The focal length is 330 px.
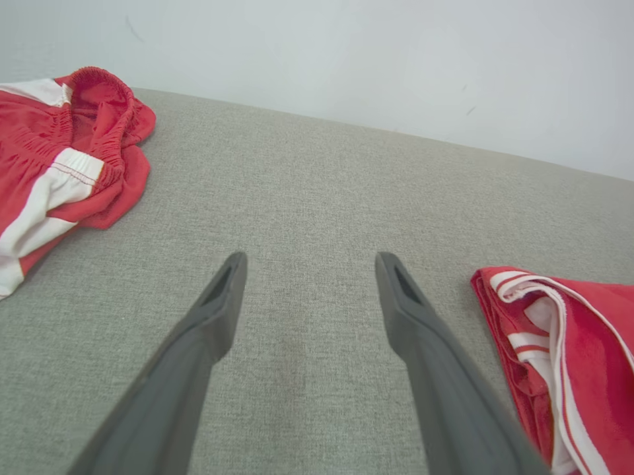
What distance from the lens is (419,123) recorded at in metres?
0.581

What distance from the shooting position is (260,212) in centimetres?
24.2

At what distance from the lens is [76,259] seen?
0.619 ft

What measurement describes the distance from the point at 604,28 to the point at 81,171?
71.8 centimetres

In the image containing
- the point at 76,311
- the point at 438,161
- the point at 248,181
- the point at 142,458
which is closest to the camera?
the point at 142,458

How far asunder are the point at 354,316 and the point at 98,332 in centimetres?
14.3

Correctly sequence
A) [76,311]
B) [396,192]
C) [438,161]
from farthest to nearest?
[438,161] > [396,192] > [76,311]

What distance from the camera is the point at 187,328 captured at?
0.075 m

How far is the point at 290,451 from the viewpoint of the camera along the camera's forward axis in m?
0.153

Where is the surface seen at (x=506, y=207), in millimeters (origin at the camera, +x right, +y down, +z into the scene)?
(186, -30, 319)

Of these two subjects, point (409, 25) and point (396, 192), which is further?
point (409, 25)

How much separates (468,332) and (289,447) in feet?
0.426

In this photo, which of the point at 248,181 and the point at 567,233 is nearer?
the point at 248,181

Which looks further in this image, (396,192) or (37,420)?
(396,192)

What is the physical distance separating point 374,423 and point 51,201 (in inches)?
8.38

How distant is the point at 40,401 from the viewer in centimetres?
14.2

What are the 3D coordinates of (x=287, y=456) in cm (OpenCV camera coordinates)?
(-1.4, 10.3, 15.1)

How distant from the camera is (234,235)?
0.223 metres

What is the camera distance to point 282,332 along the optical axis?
185 mm

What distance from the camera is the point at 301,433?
6.21 inches

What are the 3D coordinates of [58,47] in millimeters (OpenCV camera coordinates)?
(-400, -294, 459)

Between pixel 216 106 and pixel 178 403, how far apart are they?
1.189 feet

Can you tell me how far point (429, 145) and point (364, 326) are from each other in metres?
0.291
